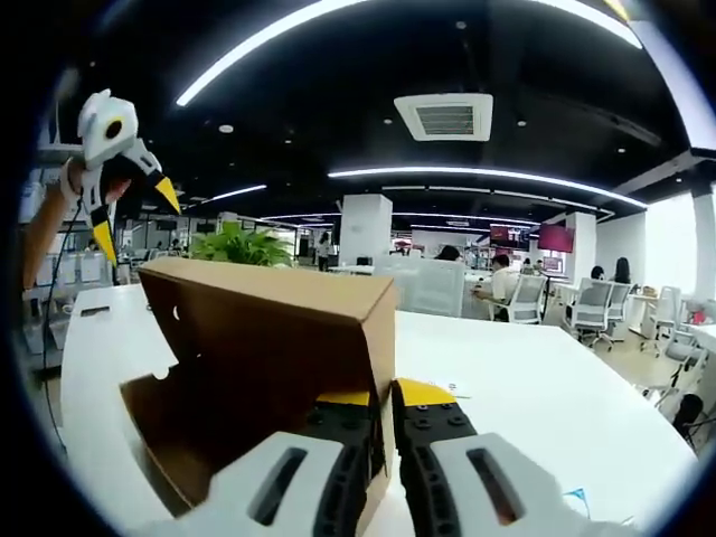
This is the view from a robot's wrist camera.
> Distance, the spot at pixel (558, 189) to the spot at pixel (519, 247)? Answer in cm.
216.1cm
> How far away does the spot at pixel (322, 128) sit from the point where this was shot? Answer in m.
2.619m
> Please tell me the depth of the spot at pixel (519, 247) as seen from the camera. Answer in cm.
289.3cm
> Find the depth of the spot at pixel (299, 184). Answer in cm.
455.4cm
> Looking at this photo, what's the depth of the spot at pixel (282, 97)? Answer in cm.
188.9cm
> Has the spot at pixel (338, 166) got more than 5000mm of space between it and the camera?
no
